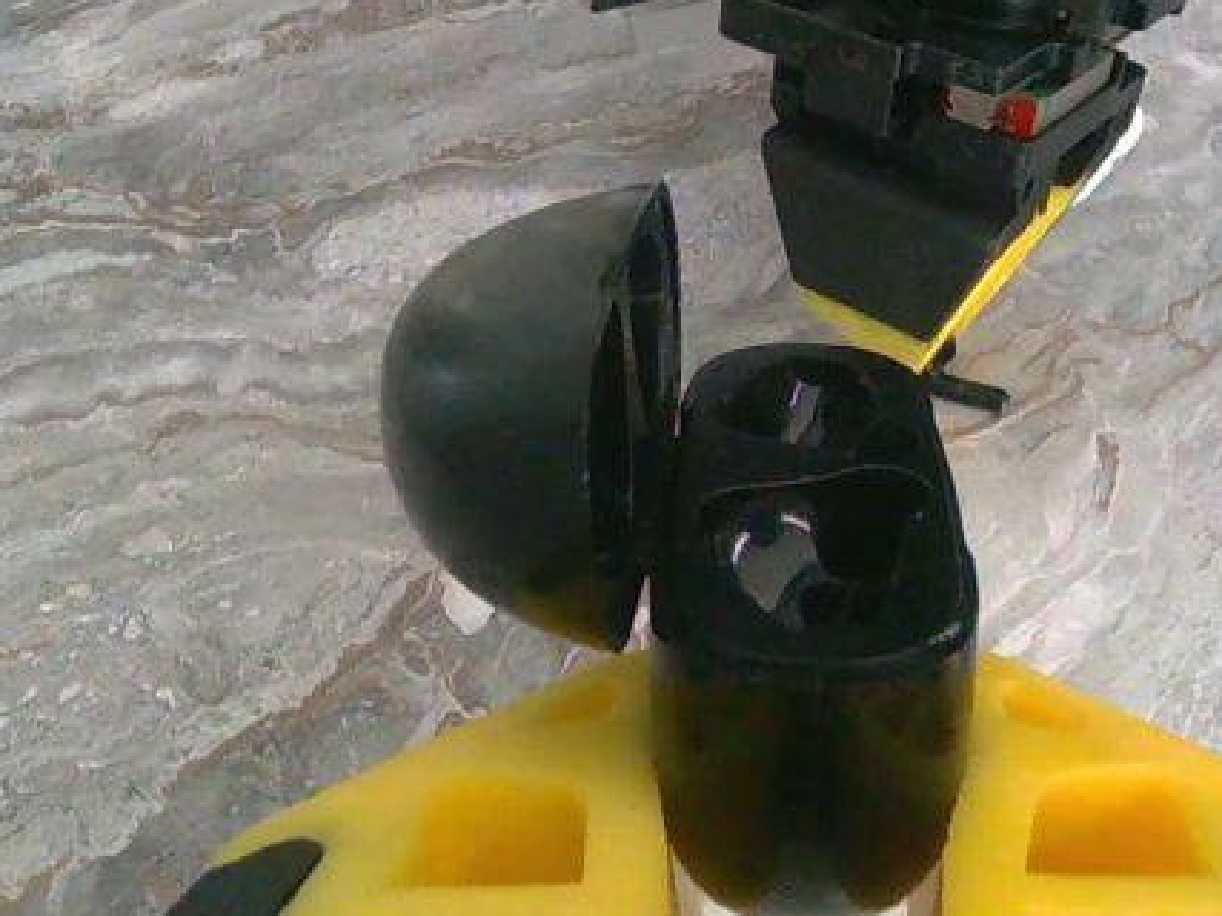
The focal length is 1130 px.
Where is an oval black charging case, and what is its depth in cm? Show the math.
Pixel: (782, 508)
Edges: (489, 232), (952, 811)
Apparent size = √((952 - 489)² + (811 - 232)²) = 741 px
Real size ≈ 4.7 cm
Depth = focal length · real size / apparent size = 1130 · 4.7 / 741 = 7.2 cm
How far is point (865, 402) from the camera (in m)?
0.081
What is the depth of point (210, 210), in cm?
32.4
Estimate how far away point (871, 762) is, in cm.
6.1
